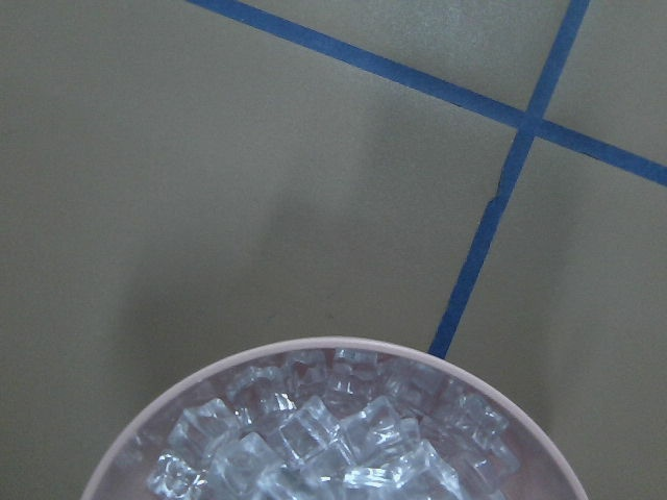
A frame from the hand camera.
Input: What depth does the camera see the spot at pixel column 465, row 52 at, in mm?
Output: By my estimate, the spot at pixel column 465, row 52 is 262 millimeters from the camera.
Input: distance from camera to the spot at pixel column 119, row 347, in mm?
Output: The distance between the lens and the spot at pixel column 119, row 347 is 272 millimeters.
Input: Give me the range from the camera to the spot at pixel column 15, row 98. Give it in mm.
Output: The spot at pixel column 15, row 98 sits 269 millimeters from the camera.
Input: distance from the spot at pixel column 15, row 98 to the spot at pixel column 556, row 226, in mm?
Output: The distance of the spot at pixel column 15, row 98 from the spot at pixel column 556, row 226 is about 309 millimeters.
Input: Give the 3D distance separating the spot at pixel column 503, row 447 and the spot at pixel column 401, row 321. Give it in mm.
Output: The distance from the spot at pixel column 503, row 447 to the spot at pixel column 401, row 321 is 82 millimeters.
Input: Range to the spot at pixel column 79, row 91, in mm?
Output: The spot at pixel column 79, row 91 has a depth from the camera of 268 millimeters.
